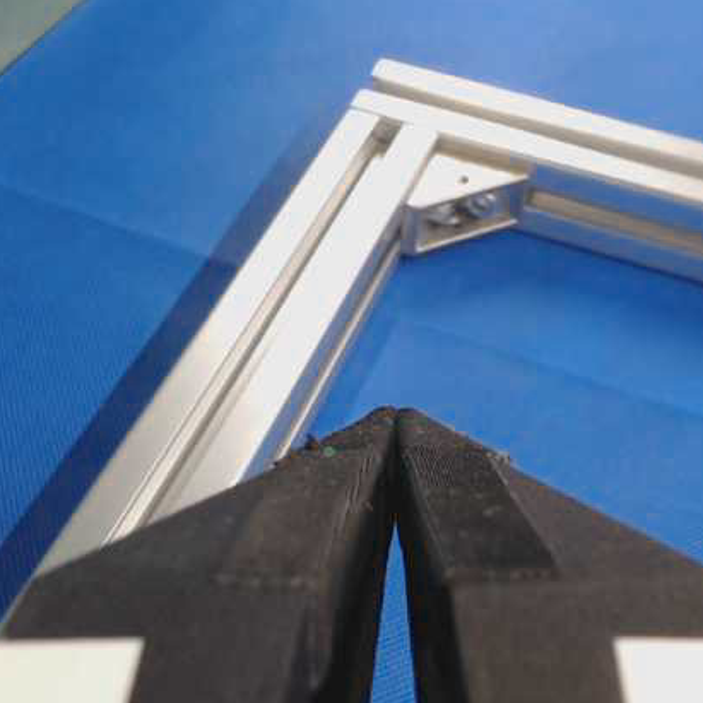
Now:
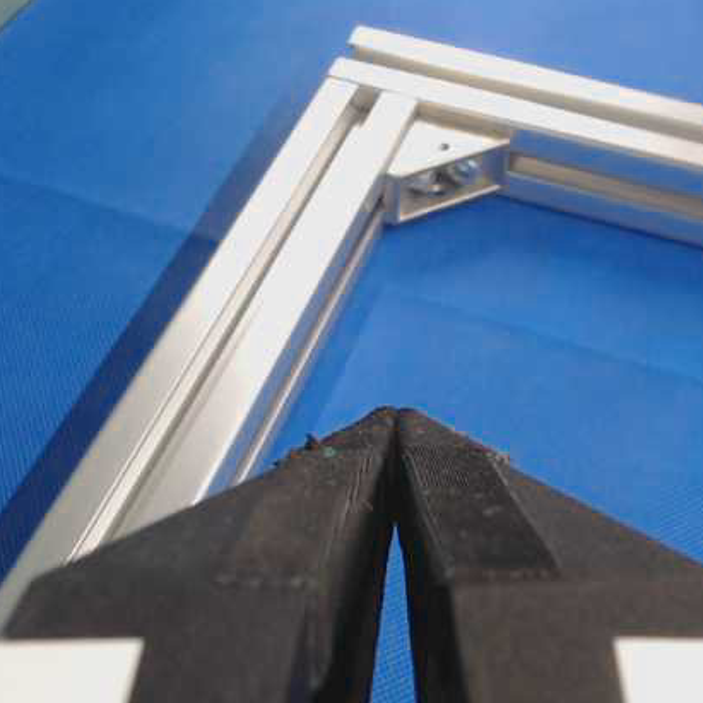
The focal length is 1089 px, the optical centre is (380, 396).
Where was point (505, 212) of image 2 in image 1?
[522, 247]
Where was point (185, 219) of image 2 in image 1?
[203, 246]
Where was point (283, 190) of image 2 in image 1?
[303, 218]
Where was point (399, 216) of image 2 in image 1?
[416, 247]
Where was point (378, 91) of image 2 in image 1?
[400, 123]
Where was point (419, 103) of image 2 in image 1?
[440, 136]
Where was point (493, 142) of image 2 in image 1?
[512, 177]
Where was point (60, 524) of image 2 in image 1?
[75, 539]
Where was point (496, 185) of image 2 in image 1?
[513, 219]
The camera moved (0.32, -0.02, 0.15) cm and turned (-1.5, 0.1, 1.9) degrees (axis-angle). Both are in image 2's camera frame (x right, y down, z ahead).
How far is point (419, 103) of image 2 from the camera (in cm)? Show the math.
Same point in image 1: (440, 136)
Lens distortion: small
With the camera's turn undone = (440, 136) rotated by (1.5, -0.1, -1.9) degrees = (429, 104)
Parallax in x = 429 - 419 = 10 px
Pixels from centre = 429 - 380 = 49 px
Depth = (focal length · move right - pixels from centre · move ahead) / parallax = (1089 · 0.32 - 49 · 0.15) / 10 = (348.48 - 7.35) / 10 = 341.13 / 10 = 34.1 cm
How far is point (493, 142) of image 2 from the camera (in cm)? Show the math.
Same point in image 1: (512, 177)
Lens distortion: small
With the camera's turn undone = (512, 177) rotated by (1.5, -0.1, -1.9) degrees = (503, 143)
Parallax in x = 503 - 493 = 10 px
Pixels from centre = 503 - 380 = 123 px
Depth = (focal length · move right - pixels from centre · move ahead) / parallax = (1089 · 0.32 - 123 · 0.15) / 10 = (348.48 - 18.45) / 10 = 330.03 / 10 = 33.0 cm
